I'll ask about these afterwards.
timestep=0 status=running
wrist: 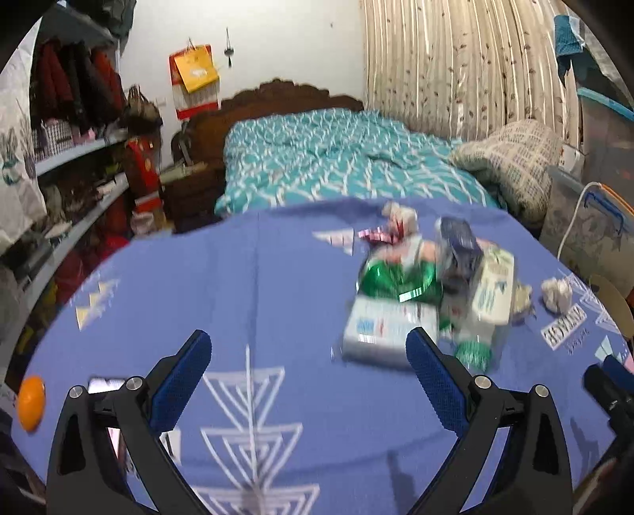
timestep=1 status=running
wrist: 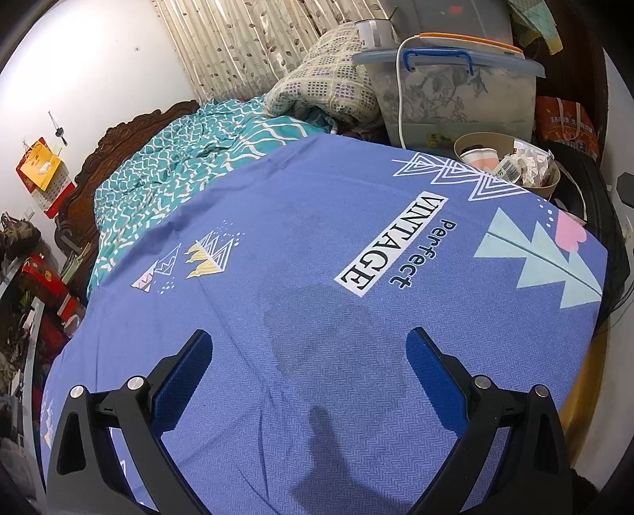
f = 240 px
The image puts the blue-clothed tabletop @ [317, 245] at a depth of 10.8 inches.
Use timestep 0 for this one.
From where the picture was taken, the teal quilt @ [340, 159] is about 41.8 inches away.
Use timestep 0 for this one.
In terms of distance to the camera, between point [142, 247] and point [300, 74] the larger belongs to point [300, 74].
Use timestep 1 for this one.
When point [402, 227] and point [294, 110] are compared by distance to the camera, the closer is point [402, 227].
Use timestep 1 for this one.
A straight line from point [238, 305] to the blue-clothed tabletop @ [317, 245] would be 4.3 inches long.
